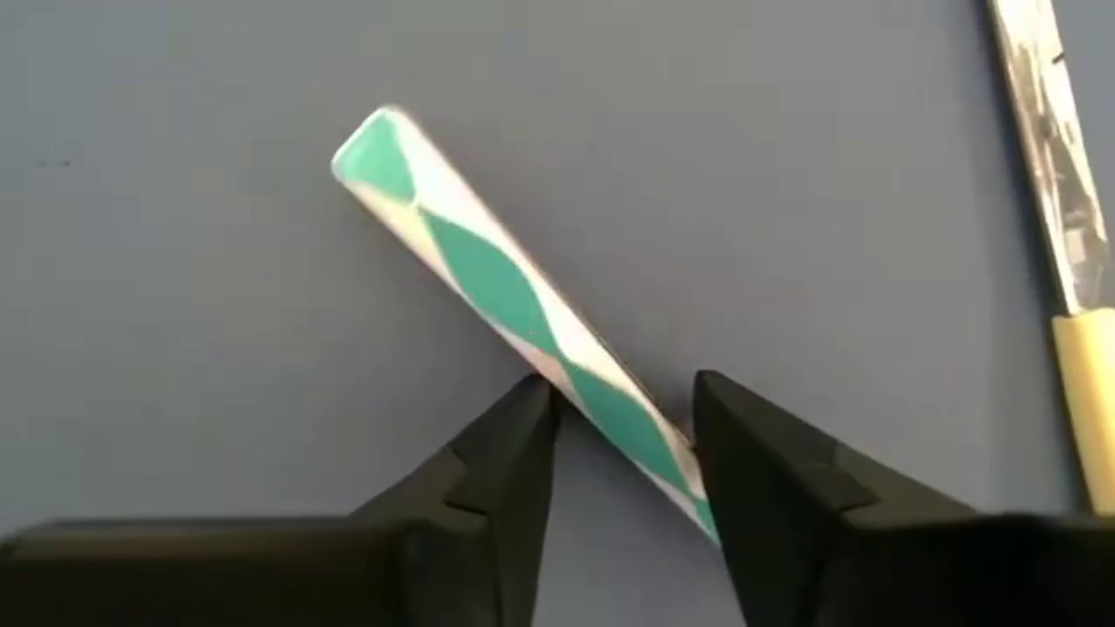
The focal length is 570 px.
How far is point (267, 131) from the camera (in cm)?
10.3
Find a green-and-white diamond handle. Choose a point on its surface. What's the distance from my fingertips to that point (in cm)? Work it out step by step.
Where the fingertips would meet: at (609, 412), depth ≈ 10.9 cm
Green-and-white diamond handle: at (392, 168), depth ≈ 8.5 cm
Forward = object depth - fingertip depth = 8.5 - 10.9 = -2.4 cm
Right of the fingertips ≈ -3.5 cm
Down from the fingertips ≈ -4.1 cm
Total distance = sqrt(forward^2 + right^2 + down^2) = sqrt((-2.4)^2 + (-3.5)^2 + (-4.1)^2) = 5.9 cm
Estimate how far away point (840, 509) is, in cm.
6.1
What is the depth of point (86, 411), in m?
0.10
